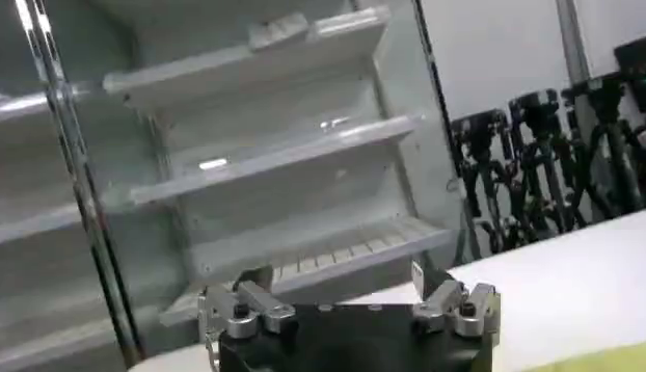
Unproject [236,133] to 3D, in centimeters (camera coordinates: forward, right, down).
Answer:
(138.2, -34.9, -21.1)

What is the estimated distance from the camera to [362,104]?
1433mm

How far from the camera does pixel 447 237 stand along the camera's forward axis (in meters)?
1.034

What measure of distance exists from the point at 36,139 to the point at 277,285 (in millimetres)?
1001

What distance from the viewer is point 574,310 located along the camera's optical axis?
0.385 m

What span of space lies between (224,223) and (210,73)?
1.903ft

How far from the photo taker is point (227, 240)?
1368 millimetres

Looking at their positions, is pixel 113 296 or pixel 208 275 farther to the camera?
pixel 208 275

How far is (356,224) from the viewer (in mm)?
1421

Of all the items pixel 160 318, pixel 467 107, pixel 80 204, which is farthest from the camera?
pixel 467 107

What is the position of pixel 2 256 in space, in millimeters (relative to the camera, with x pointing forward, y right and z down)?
(1252, -1180, 258)

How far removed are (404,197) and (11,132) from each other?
1369mm

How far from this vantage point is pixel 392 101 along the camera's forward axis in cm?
129.9

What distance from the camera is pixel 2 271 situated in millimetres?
1254

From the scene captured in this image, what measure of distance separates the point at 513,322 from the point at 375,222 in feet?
3.326

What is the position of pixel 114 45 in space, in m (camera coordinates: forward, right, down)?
(1.172, -0.715, -0.483)

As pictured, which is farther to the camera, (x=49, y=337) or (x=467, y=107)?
(x=467, y=107)

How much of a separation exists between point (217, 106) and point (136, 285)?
2.412ft

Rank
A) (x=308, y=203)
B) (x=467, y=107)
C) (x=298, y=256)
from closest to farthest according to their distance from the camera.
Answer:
1. (x=298, y=256)
2. (x=308, y=203)
3. (x=467, y=107)

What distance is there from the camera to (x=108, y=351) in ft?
3.325

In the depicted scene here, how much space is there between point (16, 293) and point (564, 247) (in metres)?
1.713

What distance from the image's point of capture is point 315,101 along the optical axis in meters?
1.413

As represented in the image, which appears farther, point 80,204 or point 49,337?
point 49,337
